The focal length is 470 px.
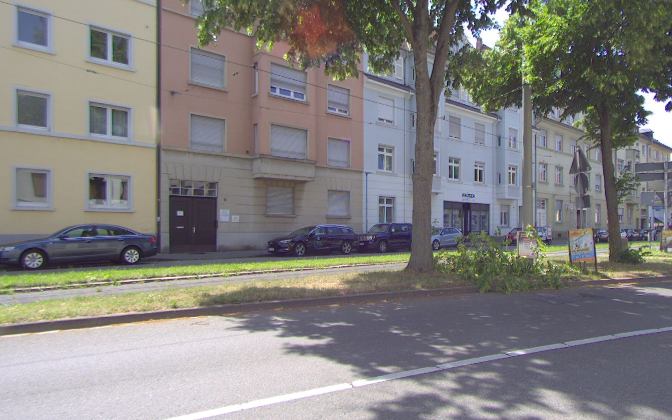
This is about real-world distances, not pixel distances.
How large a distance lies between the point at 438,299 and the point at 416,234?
298 cm

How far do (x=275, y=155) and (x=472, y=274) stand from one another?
1660 centimetres

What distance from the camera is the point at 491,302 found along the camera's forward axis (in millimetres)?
8314

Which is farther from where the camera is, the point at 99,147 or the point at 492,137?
the point at 492,137

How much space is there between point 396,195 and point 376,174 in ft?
7.72

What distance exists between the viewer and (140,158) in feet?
72.3

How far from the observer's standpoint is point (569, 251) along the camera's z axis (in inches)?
489

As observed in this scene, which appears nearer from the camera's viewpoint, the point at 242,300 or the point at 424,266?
the point at 242,300

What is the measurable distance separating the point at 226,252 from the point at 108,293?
13.3 meters

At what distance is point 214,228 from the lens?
79.9ft

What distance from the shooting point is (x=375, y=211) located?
3144 centimetres

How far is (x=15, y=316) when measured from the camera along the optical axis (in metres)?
6.80

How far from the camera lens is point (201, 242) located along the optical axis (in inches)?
948

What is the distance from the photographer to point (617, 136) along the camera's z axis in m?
17.0

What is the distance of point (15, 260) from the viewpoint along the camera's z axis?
50.2 feet

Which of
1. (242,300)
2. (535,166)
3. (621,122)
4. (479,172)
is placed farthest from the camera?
(535,166)

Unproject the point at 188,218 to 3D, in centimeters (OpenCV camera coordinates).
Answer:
(-716, 41, 2364)

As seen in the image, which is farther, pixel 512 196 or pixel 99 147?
pixel 512 196

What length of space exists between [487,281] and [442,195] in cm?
2646

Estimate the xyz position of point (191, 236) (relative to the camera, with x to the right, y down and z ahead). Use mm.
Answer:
(-7037, 1254, 23643)

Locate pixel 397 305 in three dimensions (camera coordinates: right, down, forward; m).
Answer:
(1.09, 1.62, 8.14)

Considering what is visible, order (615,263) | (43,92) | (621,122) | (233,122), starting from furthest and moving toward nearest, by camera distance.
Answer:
(233,122), (43,92), (621,122), (615,263)

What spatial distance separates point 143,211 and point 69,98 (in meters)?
5.29
